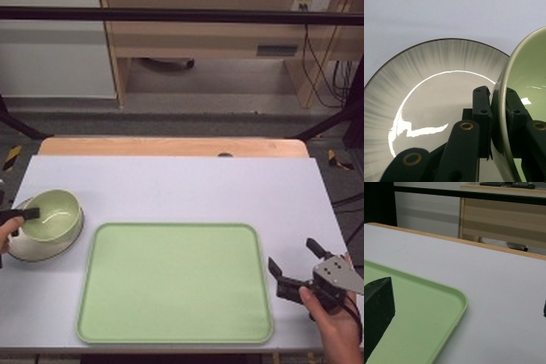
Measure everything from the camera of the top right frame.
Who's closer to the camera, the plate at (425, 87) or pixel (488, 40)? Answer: The plate at (425, 87)
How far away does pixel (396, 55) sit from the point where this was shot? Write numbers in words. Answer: Fifteen centimetres
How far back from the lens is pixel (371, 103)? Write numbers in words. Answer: Thirteen centimetres
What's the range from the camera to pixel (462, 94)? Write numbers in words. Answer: Seventeen centimetres
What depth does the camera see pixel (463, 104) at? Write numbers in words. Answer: Seventeen centimetres
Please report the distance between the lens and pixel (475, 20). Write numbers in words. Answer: Twenty-three centimetres
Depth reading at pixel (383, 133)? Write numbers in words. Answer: Fourteen centimetres
